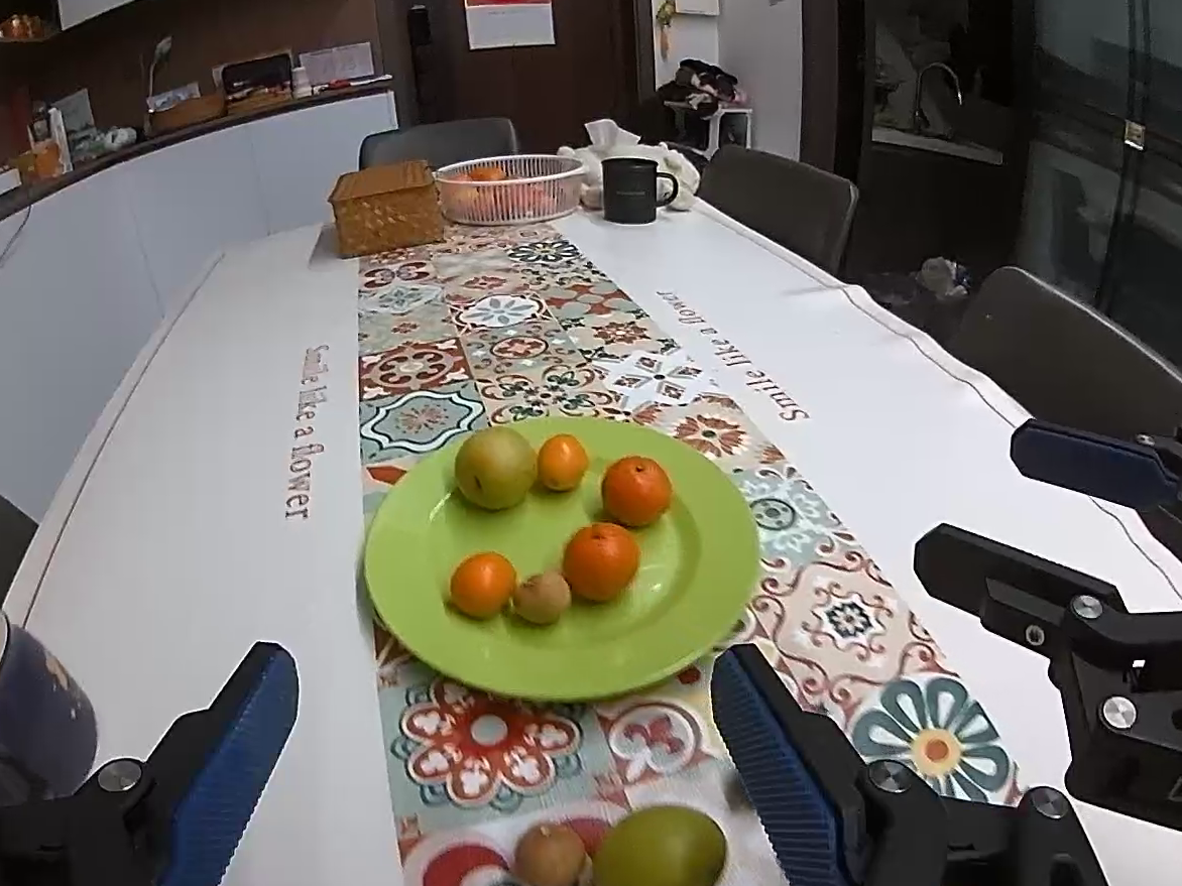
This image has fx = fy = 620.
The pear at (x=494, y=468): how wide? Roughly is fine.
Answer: 5 centimetres.
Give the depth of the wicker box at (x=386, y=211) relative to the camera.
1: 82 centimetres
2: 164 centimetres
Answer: 1
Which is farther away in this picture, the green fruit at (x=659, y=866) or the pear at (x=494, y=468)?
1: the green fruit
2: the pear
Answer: 2
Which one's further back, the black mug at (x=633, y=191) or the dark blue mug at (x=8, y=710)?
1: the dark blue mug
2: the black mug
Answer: 2
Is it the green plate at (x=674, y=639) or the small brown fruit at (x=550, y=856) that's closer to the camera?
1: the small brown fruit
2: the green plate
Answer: 1
